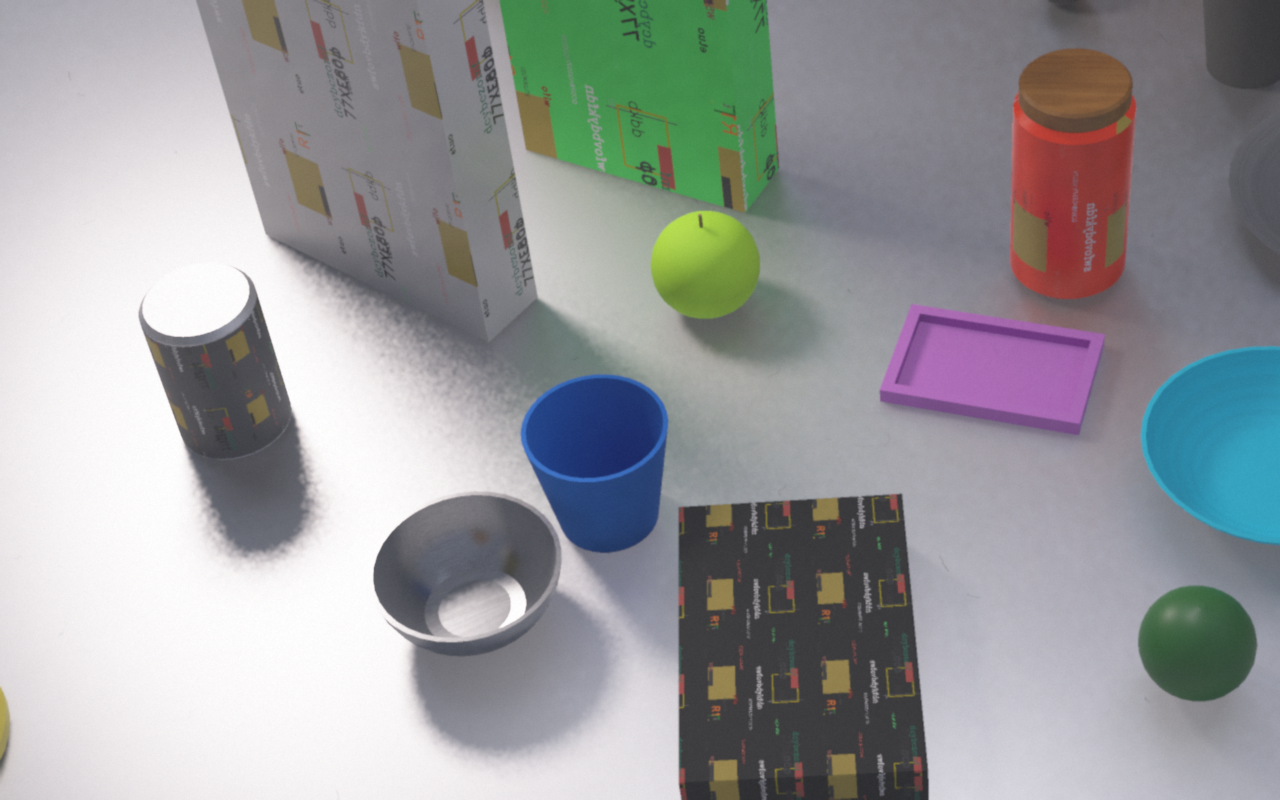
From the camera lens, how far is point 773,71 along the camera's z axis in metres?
1.65

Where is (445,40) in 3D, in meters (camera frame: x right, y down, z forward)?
(-0.115, -0.213, 1.315)

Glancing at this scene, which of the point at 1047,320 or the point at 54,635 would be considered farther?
the point at 1047,320

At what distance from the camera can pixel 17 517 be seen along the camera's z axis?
140.7cm

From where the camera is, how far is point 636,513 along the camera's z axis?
1312 mm

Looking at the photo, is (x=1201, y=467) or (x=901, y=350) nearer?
(x=1201, y=467)

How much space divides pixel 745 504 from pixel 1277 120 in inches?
19.93

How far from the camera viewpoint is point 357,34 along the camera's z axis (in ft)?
4.40

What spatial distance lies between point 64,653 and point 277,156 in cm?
37.1

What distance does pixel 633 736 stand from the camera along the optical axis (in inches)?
48.80

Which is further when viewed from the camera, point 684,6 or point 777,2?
point 777,2

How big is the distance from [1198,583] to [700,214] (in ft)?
1.28

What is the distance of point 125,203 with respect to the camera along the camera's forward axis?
63.71 inches

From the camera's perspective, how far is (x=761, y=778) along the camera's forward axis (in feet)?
3.80

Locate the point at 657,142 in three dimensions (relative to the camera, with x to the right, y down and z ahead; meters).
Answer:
(0.012, -0.178, 1.536)

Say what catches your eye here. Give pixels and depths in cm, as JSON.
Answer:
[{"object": "bowl", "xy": [466, 572], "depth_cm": 133.0}, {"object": "box", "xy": [798, 652], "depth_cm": 121.5}]

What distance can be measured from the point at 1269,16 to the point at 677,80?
16.19 inches

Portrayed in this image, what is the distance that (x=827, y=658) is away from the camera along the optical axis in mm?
1210
